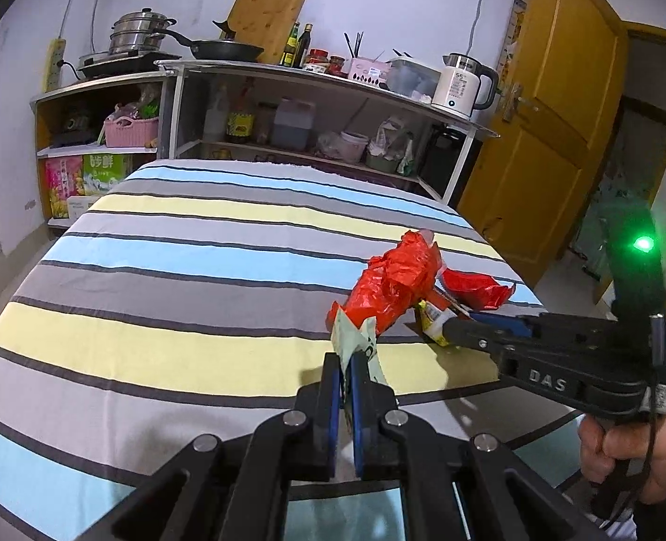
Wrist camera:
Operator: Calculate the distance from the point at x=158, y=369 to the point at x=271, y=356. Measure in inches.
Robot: 2.8
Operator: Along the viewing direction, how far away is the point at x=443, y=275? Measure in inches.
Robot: 11.5
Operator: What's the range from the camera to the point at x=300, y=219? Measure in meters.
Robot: 0.330
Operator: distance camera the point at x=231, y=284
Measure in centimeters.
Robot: 21.5
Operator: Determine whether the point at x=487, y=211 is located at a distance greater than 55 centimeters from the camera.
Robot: yes
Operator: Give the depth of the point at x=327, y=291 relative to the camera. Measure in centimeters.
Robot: 23.6
